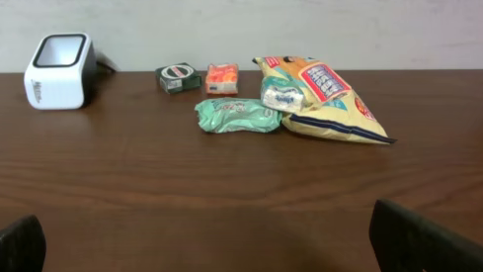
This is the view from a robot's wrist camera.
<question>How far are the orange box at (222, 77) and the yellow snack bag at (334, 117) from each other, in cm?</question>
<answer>The direct distance between the orange box at (222, 77) and the yellow snack bag at (334, 117) works out to 18.6 centimetres.</answer>
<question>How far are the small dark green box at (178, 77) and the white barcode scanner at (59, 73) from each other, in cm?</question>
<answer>The direct distance between the small dark green box at (178, 77) and the white barcode scanner at (59, 73) works out to 17.8 centimetres.</answer>
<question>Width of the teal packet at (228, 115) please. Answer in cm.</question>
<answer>The physical width of the teal packet at (228, 115) comes out to 4.3 centimetres.</answer>
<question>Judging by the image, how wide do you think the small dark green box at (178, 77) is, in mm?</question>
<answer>The small dark green box at (178, 77) is roughly 65 millimetres across.</answer>
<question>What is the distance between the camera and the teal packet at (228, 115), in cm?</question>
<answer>The teal packet at (228, 115) is at a depth of 41.4 centimetres.</answer>
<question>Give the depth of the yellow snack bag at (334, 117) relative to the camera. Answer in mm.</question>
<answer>The yellow snack bag at (334, 117) lies at roughly 378 millimetres from the camera.</answer>
